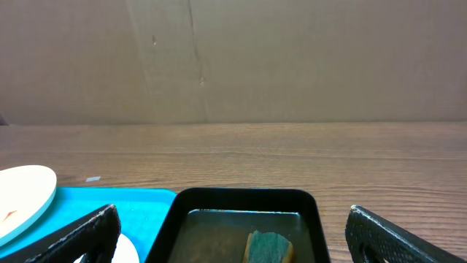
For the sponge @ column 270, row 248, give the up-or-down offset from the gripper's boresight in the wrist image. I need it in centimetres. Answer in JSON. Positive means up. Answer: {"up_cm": -14.9}
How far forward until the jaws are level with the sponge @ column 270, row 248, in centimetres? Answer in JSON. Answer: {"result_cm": 10.6}
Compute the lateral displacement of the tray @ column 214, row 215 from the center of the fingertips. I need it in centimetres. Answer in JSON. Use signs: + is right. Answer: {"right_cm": -2.5}
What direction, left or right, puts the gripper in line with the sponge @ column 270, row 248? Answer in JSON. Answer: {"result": "right"}
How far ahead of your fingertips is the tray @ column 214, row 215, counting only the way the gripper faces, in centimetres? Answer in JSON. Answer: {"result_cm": 18.4}
